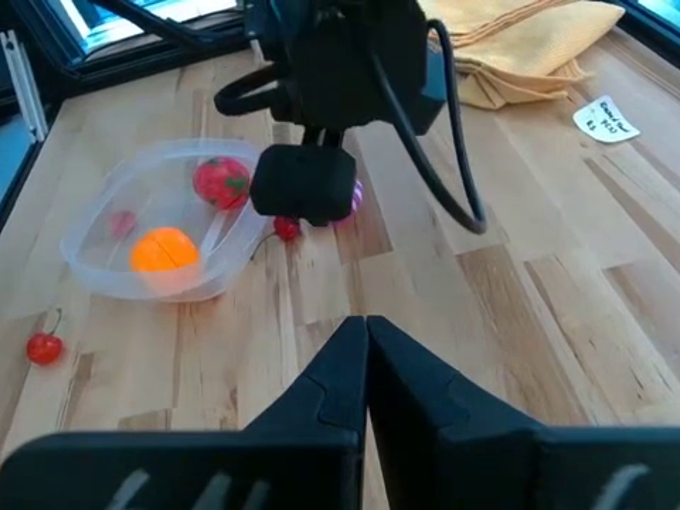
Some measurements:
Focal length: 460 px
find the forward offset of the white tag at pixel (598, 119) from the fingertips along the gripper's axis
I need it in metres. 0.348 metres.
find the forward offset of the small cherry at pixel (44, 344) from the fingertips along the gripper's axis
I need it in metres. 0.218 metres.
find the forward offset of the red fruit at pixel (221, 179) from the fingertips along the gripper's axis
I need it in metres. 0.321 metres.
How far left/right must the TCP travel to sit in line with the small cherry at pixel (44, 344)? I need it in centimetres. 23.3 centimetres to the left.
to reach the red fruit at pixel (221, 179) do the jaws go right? Nope.
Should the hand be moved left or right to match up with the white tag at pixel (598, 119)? Right.
